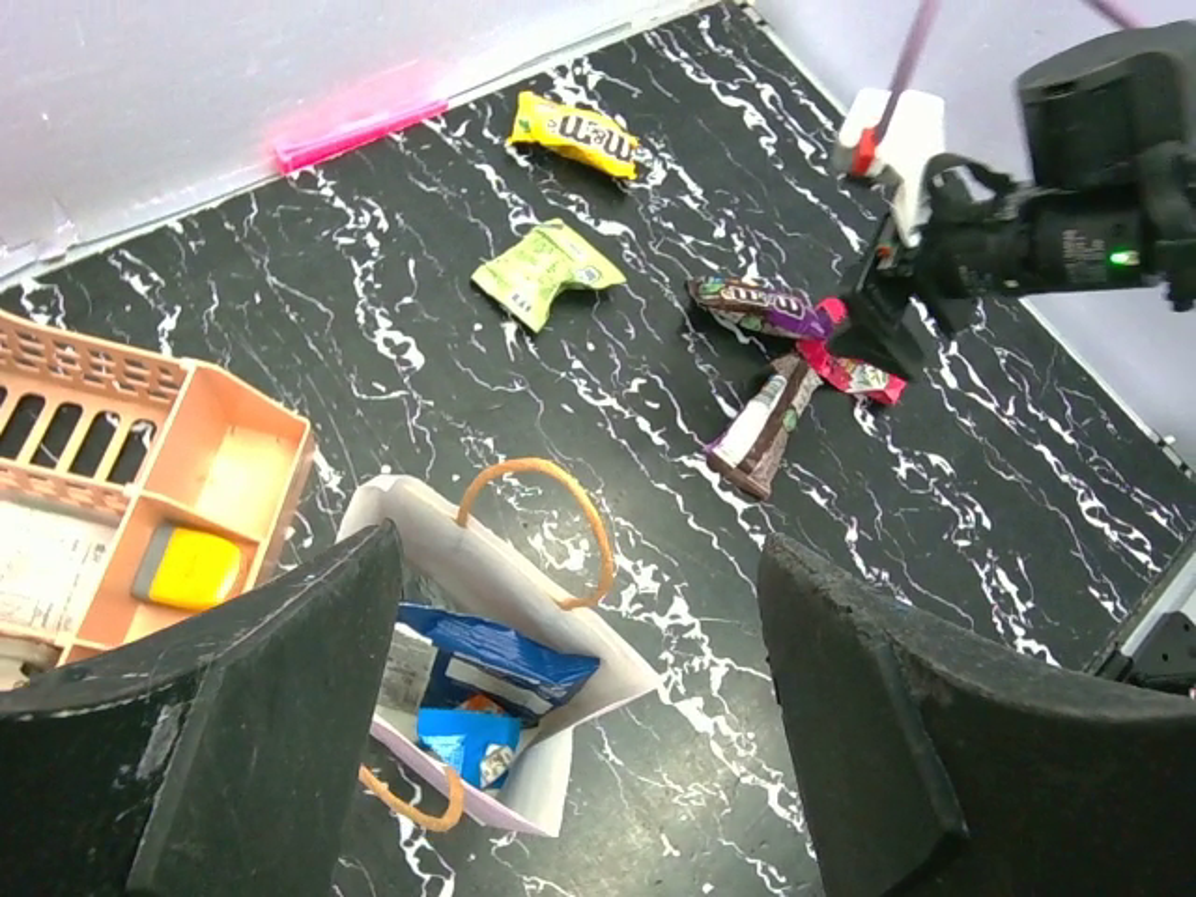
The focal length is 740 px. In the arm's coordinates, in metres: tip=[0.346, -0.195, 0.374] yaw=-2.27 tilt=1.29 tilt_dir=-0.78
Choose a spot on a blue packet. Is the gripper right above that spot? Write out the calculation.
Blue packet: at (490, 658)
Where the gripper would land: (457, 686)
Offset right in the image ≈ 0.007 m
Offset up in the image ≈ 0.003 m
Image right, in the arm's axes = (cos(yaw), sin(yaw)) = (cos(-2.27), sin(-2.27)) = (-0.644, -0.765)
Image up, in the arm's axes = (-sin(yaw), cos(yaw)) = (0.765, -0.644)
Move = offset right · image right + offset up · image up = 0.007 · (-0.644, -0.765) + 0.003 · (0.765, -0.644) = (-0.002, -0.007) m
Target = tip + move = (0.346, -0.195) + (-0.002, -0.007) = (0.344, -0.202) m
Length of the move = √((-0.002)² + (-0.007)²) = 0.007 m
Lined up (within 0.02 m)? 0.007 < 0.02, so yes
